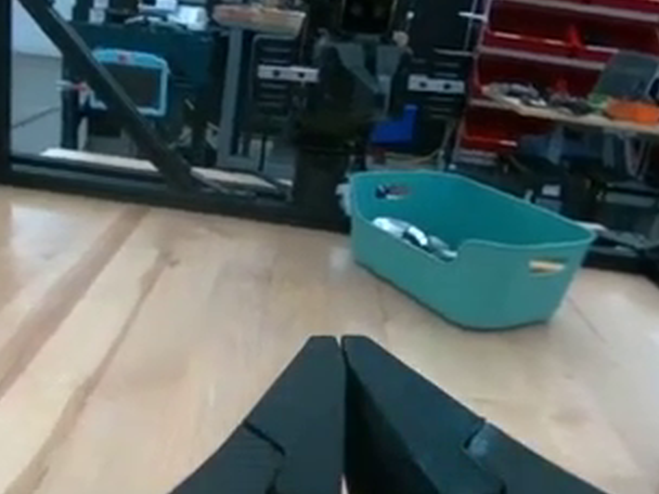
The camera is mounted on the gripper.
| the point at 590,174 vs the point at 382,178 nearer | point at 382,178 |
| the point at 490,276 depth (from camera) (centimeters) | 54.9 |
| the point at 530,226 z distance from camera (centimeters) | 66.5 |
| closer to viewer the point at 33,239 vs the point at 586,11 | point at 33,239 |
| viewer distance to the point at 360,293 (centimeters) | 60.7 |
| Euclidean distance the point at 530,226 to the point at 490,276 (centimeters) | 13.8 |
